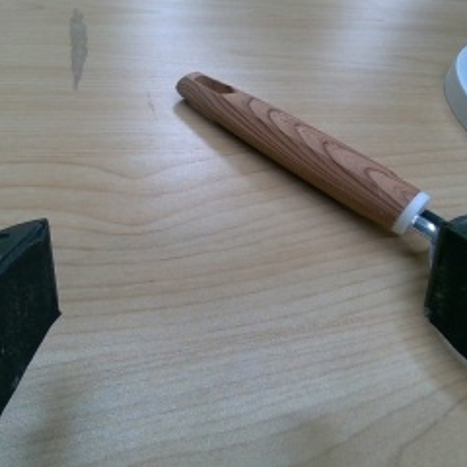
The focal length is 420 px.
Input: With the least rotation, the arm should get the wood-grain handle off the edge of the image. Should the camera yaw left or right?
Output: left
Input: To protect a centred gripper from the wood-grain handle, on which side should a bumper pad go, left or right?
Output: right
